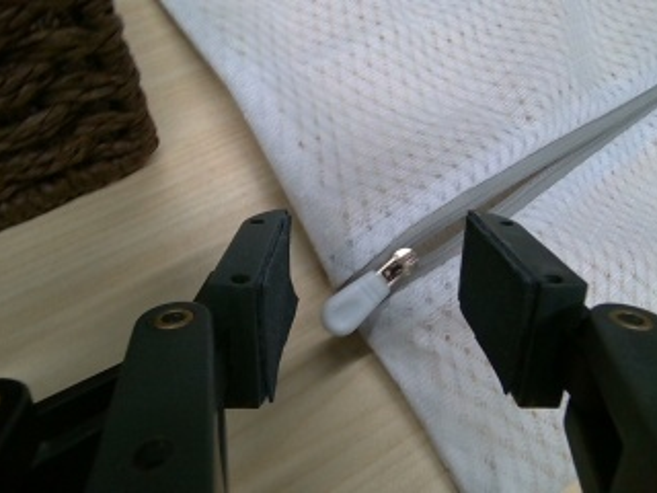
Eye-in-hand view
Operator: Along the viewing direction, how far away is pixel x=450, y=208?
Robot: I'd estimate 14.5 cm.
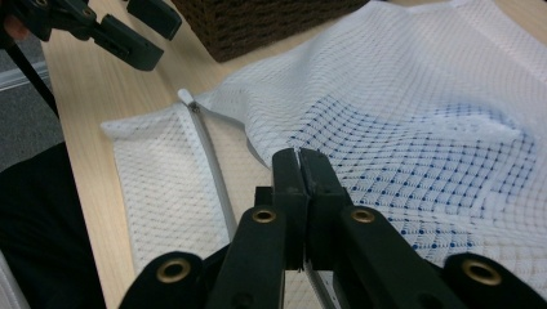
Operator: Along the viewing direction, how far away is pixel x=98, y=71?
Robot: I'd estimate 29.2 cm.
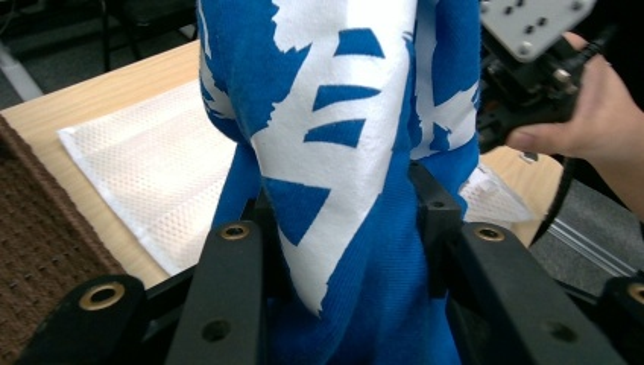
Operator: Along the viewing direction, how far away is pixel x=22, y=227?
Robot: I'd estimate 32.5 cm.
